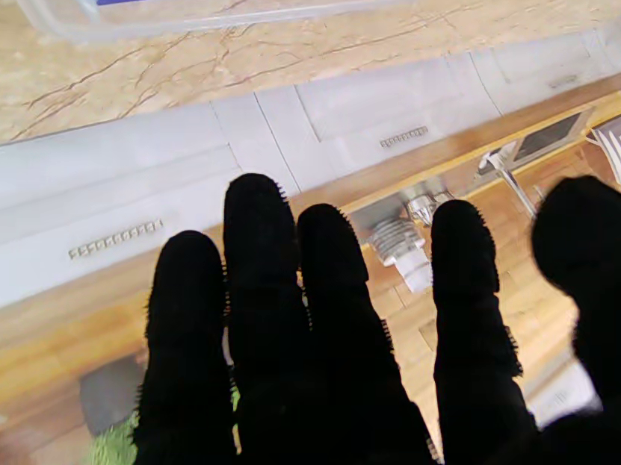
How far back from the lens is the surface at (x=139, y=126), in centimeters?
It's roughly 43.2 centimeters from the lens.
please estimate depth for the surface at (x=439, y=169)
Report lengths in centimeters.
I'd estimate 54.9 centimeters.
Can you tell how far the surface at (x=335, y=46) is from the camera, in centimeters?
Approximately 40.5 centimeters.
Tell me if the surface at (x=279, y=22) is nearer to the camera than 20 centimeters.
No
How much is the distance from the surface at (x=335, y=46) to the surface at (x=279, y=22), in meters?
0.083 meters
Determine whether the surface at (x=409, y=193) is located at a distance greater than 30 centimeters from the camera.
Yes
